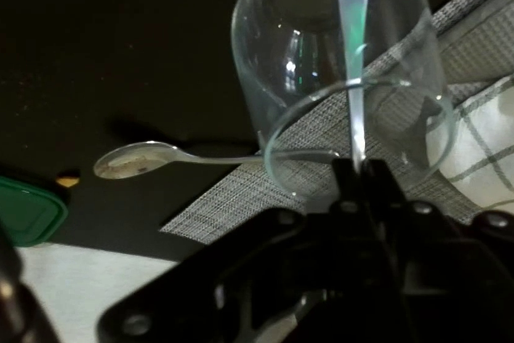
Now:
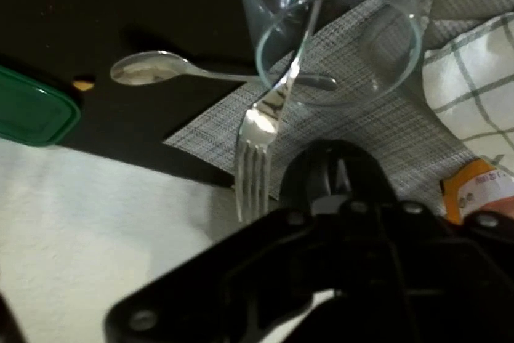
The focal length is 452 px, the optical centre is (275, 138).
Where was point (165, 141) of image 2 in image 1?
[161, 229]
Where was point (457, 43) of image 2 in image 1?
[465, 107]
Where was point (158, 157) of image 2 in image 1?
[155, 246]
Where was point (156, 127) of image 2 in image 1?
[150, 216]
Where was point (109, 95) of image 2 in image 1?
[96, 188]
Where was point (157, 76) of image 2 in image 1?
[145, 167]
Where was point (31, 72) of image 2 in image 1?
[11, 173]
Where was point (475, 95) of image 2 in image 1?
[493, 161]
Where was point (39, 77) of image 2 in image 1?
[21, 178]
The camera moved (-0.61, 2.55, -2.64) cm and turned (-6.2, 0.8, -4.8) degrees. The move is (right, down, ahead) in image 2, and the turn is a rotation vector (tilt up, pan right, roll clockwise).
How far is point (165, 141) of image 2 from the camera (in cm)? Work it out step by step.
In image 1: (161, 229)
Lens distortion: small
With the camera's turn undone = (161, 229) rotated by (6.2, -0.8, 4.8) degrees = (151, 169)
Disparity in y = 169 − 141 = 28 px
Pixels from centre = 169 − 138 = 31 px
Depth = (focal length × move down − pixels from centre × move ahead) ÷ disparity = (452 × 2.55 − 31 × (-2.64)) ÷ 28 = (1152.6 − (-81.84)) ÷ 28 = 1234.44 ÷ 28 = 44.1 cm
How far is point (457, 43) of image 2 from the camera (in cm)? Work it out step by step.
In image 1: (465, 107)
Lens distortion: small
With the camera's turn undone = (465, 107) rotated by (6.2, -0.8, 4.8) degrees = (464, 74)
Disparity in y = 74 − 43 = 31 px
Pixels from centre = 74 − 138 = -64 px
Depth = (focal length × move down − pixels from centre × move ahead) ÷ disparity = (452 × 2.55 − (-64) × (-2.64)) ÷ 31 = (1152.6 − 168.96) ÷ 31 = 983.64 ÷ 31 = 31.7 cm
